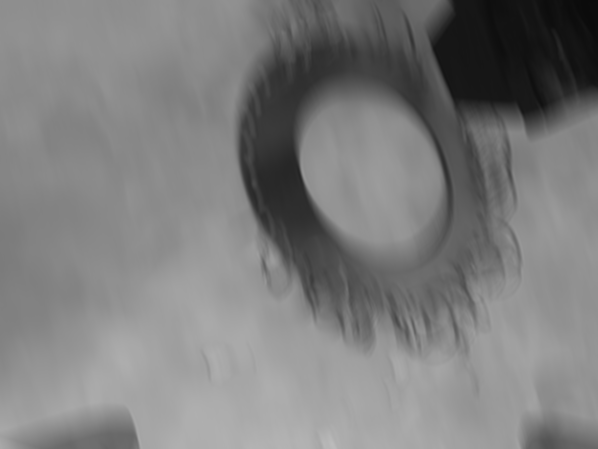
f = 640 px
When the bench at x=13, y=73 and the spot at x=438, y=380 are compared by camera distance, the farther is the spot at x=438, y=380.
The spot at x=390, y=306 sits 27.7 cm from the camera.
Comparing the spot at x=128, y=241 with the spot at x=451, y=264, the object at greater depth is the spot at x=451, y=264.
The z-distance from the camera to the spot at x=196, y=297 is 23.6 cm.
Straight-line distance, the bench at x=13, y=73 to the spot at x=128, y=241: 7.2 cm.
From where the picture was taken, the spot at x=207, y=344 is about 23.3 cm away.
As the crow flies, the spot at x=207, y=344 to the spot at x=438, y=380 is 10.9 cm.
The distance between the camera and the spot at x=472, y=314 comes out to 30.1 cm.
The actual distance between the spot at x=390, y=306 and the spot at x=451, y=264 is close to 4.6 cm.
